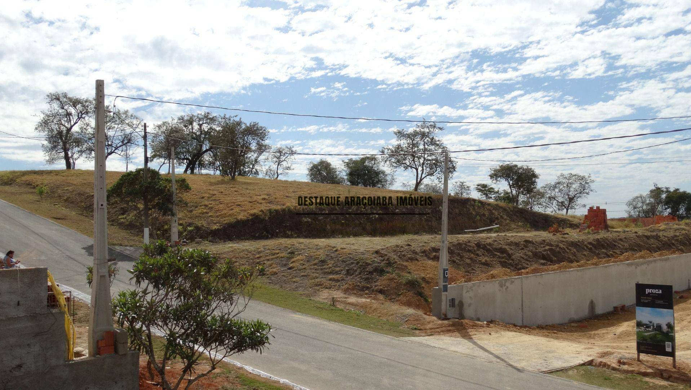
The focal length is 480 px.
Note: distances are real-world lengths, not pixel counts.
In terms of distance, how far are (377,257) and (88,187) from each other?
32646mm

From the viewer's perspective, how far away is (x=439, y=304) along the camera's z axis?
1758 cm

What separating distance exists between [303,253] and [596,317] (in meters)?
14.7

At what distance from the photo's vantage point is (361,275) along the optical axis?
70.1 feet

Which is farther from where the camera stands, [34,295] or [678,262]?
[678,262]

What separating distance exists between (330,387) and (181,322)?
12.3ft

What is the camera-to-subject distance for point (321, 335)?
1392cm

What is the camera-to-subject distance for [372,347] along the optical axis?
13000mm

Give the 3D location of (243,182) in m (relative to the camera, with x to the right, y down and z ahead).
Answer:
(-10.88, -1.33, 51.41)

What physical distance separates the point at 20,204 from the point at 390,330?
3543 centimetres

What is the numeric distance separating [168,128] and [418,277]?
169 feet

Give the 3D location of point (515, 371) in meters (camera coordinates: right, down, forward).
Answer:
(4.11, 4.26, 11.67)

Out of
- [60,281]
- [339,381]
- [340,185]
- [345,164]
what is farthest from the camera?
[345,164]

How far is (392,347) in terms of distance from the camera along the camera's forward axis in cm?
1323

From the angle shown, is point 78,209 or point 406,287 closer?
point 406,287

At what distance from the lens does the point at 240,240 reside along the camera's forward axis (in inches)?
1289

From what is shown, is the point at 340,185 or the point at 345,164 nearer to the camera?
the point at 340,185

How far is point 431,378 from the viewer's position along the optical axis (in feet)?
34.4

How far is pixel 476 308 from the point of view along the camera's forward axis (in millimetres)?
18281

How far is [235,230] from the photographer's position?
111 feet

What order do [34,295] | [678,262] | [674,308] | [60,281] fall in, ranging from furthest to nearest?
[678,262], [674,308], [60,281], [34,295]

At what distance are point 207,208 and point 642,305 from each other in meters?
31.3

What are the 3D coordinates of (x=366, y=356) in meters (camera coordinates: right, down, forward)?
(0.53, 4.01, 11.95)
